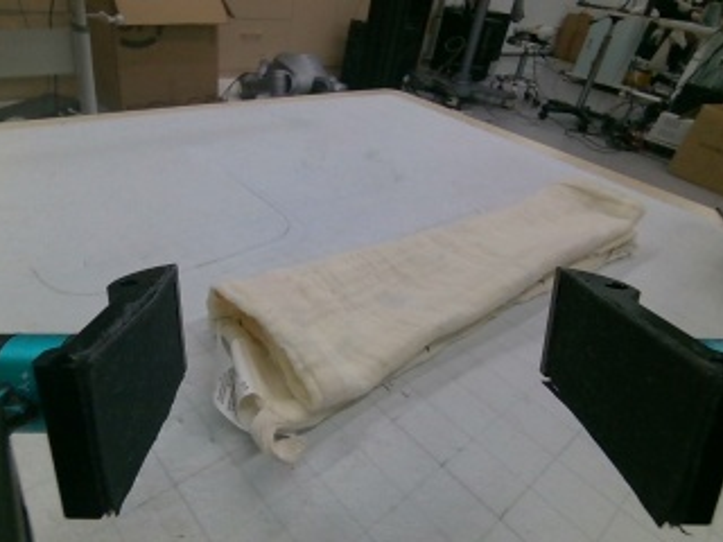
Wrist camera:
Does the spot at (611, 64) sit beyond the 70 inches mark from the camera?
Yes
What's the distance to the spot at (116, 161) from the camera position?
Measured from the camera, the spot at (116, 161) is 13.1 inches away.
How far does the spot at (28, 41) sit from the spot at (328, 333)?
The estimated distance from the spot at (28, 41) to the spot at (328, 333) is 73.8 inches.
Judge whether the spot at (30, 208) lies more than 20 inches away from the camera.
No
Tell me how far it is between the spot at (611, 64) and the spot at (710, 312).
The real-world distance between the spot at (611, 64) and the spot at (710, 312) is approximately 158.1 inches.
